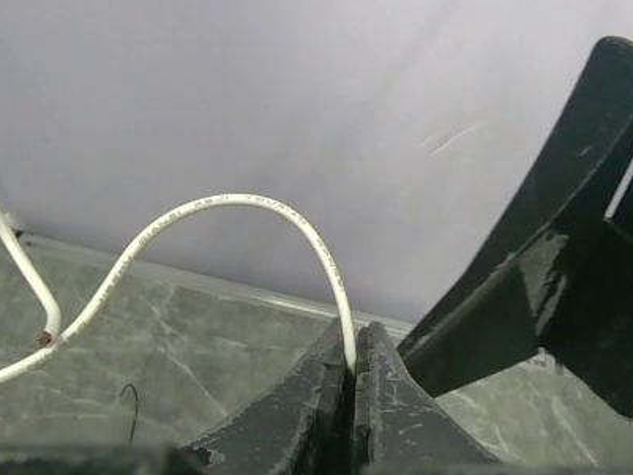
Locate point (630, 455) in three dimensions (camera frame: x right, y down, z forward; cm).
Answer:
(28.9, 20.0, 59.5)

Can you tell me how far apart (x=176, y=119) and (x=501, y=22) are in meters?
0.318

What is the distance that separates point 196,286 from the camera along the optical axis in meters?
0.723

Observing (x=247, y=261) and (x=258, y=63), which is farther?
(x=247, y=261)

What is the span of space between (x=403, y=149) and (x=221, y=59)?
182mm

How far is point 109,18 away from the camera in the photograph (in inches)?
24.77

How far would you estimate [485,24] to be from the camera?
1.799ft

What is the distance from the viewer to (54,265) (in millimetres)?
727

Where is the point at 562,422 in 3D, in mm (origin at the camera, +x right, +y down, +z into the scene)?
(233, 175, 619)

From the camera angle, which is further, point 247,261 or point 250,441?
point 247,261

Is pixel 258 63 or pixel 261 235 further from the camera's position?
pixel 261 235

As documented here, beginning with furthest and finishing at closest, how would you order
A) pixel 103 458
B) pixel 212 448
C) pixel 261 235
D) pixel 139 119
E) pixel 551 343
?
1. pixel 261 235
2. pixel 139 119
3. pixel 551 343
4. pixel 212 448
5. pixel 103 458

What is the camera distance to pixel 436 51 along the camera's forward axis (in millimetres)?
571

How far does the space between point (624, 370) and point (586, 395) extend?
0.500m

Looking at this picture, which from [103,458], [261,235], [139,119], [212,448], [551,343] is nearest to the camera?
[103,458]

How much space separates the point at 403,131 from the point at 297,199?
13.5 centimetres

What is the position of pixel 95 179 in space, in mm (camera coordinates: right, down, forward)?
(-229, -61, 742)

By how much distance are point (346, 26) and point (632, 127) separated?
0.437 meters

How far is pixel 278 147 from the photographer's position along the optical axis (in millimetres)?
665

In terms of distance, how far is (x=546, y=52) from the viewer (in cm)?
54.8

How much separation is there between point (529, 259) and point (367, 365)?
8.1 centimetres

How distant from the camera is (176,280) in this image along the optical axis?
0.729 metres

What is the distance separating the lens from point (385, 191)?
66.4cm
